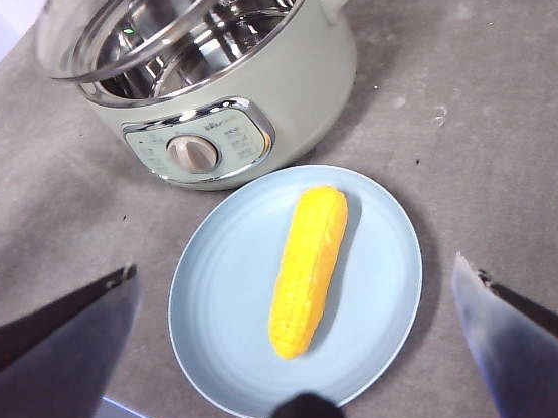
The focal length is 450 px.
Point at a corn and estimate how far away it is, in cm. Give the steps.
Position in the image: (310, 267)
Opposite edges: (283, 357), (328, 186)
Size in the image = √((328 - 283)² + (357 - 186)²) = 177 px
True size ≈ 13.1 cm
Distance = focal length · true size / size in the image = 450 · 13.1 / 177 = 33.3 cm
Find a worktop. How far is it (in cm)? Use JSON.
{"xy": [514, 131], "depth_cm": 36.7}
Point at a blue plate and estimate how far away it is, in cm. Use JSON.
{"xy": [383, 301], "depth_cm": 32.2}
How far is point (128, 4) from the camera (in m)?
0.45
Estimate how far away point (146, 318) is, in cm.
39.2
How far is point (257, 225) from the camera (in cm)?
39.7
